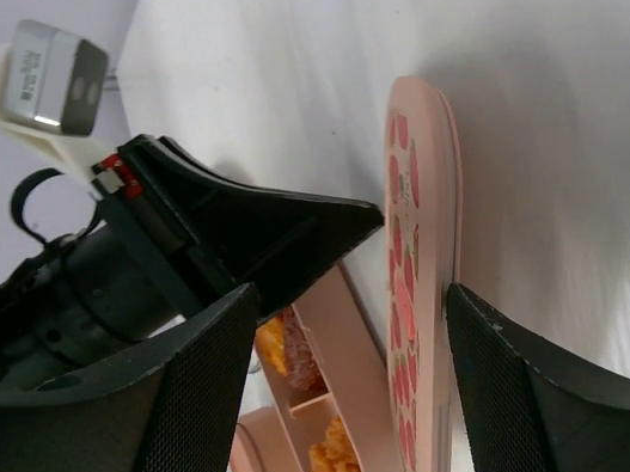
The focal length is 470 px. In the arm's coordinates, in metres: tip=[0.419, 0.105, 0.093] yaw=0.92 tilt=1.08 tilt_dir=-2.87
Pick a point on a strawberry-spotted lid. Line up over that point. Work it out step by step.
Strawberry-spotted lid: at (423, 189)
Spot straight below the gripper: (415, 271)
Gap right in the picture ≈ 0.009 m
Gap up in the picture ≈ 0.032 m
Picture right, in the arm's axes = (cos(yaw), sin(yaw)) = (cos(0.92), sin(0.92)) = (0.606, 0.796)
Picture up, in the arm's axes = (-sin(yaw), cos(yaw)) = (-0.796, 0.606)
Move = gap right × picture right + gap up × picture up = 0.009 × (0.606, 0.796) + 0.032 × (-0.796, 0.606) = (-0.020, 0.027) m
New position = tip + move = (0.419, 0.105) + (-0.020, 0.027) = (0.399, 0.132) m
Length of the move = √((-0.020)² + 0.027²) = 0.034 m
Lined up before the move (within 0.02 m)? 0.034 ≥ 0.02, so no
